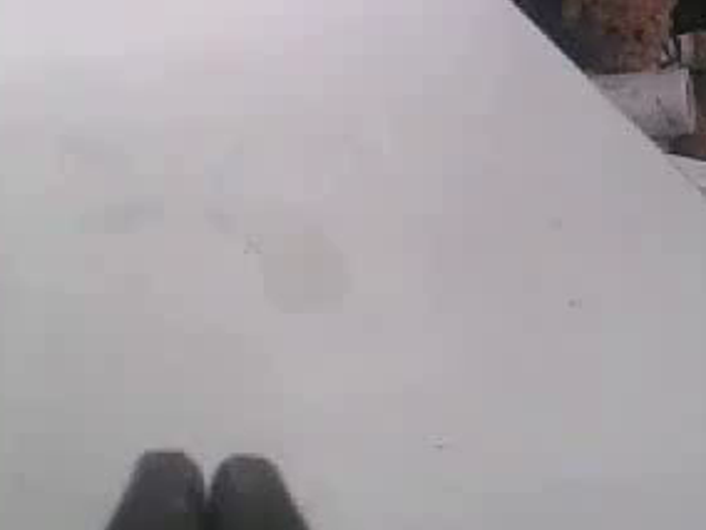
Tell me how far into the scene point (697, 516) sits, measured from the camera. Answer: 32.2cm.
Is point (513, 307) out past 90cm from the camera? Answer: Nope.
Which is at a greater distance from the camera, point (180, 334) or point (553, 113)? Answer: Point (553, 113).
Depth reading at point (316, 307)? Answer: 38.0cm.
Ranking point (702, 262) and point (170, 516) by distance from the camera, which comes out farther? Answer: Point (702, 262).
Taking depth into account, what's the distance between point (697, 516) and point (553, 113)? Answer: 18.9cm.
How far off is point (513, 307) from point (702, 262)? Answer: 6.4cm.
